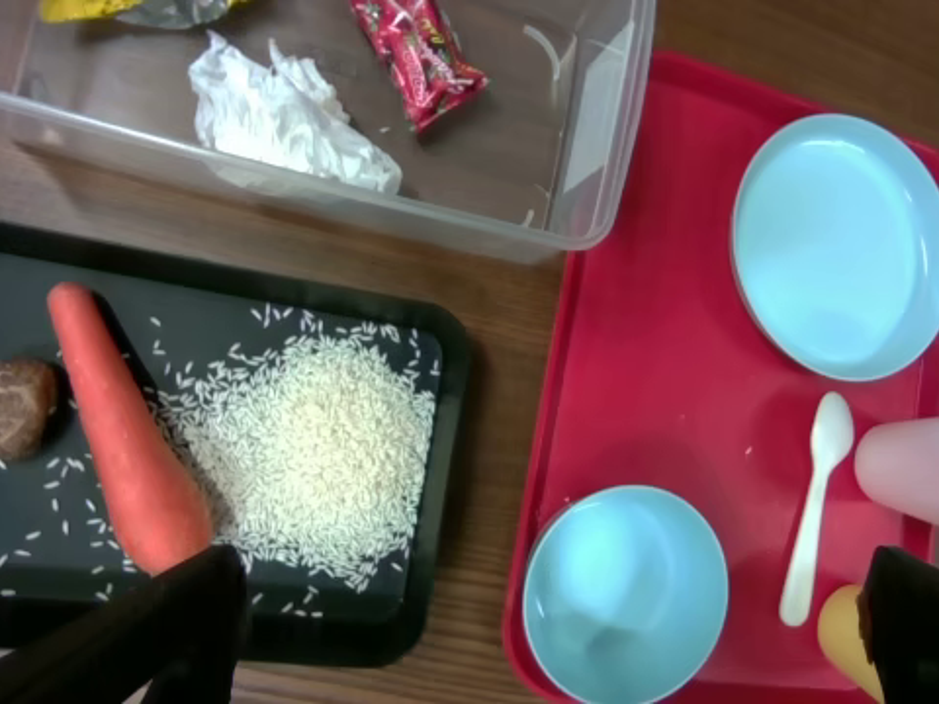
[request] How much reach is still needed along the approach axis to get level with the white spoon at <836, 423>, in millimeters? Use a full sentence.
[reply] In the pointing direction, the distance still to close between the jaws and the white spoon at <836, 423> is 301 mm.
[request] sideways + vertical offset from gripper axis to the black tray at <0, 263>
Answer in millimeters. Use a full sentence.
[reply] The alignment correction needed for the black tray at <0, 263> in the end effector's frame is 278 mm left and 24 mm down.
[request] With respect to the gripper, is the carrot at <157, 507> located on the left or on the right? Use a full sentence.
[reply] With respect to the fingers, the carrot at <157, 507> is located on the left.
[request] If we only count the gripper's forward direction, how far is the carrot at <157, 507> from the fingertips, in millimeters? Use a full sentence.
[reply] In the pointing direction, the distance still to close between the jaws and the carrot at <157, 507> is 160 mm.
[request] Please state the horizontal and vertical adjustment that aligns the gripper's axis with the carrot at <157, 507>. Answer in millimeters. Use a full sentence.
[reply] To center the carrot at <157, 507> on the tool axis, the gripper moves 187 mm left and 121 mm down.
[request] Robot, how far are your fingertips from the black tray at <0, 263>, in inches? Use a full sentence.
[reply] The separation between the fingertips and the black tray at <0, 263> measures 14.2 in.
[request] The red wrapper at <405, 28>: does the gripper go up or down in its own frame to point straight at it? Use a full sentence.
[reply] In gripper coordinates, the vertical direction toward the red wrapper at <405, 28> is up.
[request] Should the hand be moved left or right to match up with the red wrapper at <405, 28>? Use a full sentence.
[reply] The red wrapper at <405, 28> is positioned to the gripper's left.
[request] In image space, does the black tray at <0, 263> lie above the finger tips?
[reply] Yes.
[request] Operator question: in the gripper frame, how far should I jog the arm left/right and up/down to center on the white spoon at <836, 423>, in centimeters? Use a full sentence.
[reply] To center the white spoon at <836, 423> on the tool axis, the gripper moves 19.0 cm right and 16.3 cm down.
